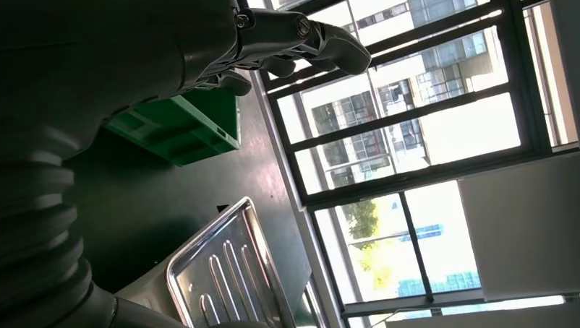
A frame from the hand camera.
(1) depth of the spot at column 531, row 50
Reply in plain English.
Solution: Estimated at 2.54 metres.
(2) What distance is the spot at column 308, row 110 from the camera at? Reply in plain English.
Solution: Around 3.16 metres.
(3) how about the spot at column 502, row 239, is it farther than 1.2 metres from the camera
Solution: Yes
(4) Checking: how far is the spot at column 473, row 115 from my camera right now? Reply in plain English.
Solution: 2.80 metres or so.
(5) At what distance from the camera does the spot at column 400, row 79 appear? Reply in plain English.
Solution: I'd estimate 2.89 metres.
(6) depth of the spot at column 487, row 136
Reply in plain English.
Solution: Looks like 2.80 metres.
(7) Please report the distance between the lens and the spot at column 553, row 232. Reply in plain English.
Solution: It's about 2.53 metres away.
